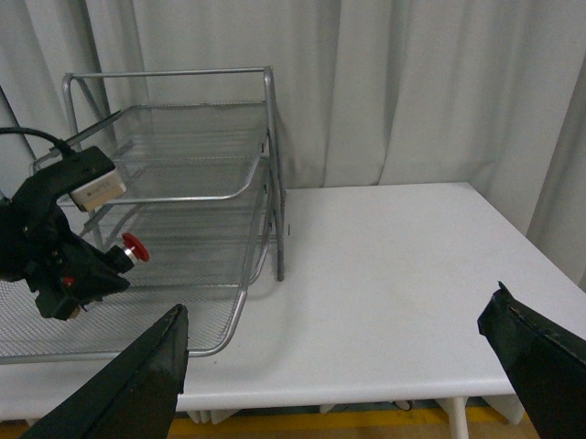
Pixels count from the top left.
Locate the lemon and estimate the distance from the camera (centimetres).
The camera can't see the lemon from here.
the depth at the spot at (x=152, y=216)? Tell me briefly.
The spot at (x=152, y=216) appears at a camera distance of 66.4 centimetres.
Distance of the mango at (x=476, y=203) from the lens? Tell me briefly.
I can't find the mango in this picture.
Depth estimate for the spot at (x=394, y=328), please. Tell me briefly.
The camera is separated from the spot at (x=394, y=328) by 43.4 centimetres.
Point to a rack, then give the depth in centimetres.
(x=267, y=137), 46.0 centimetres
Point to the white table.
(x=394, y=275)
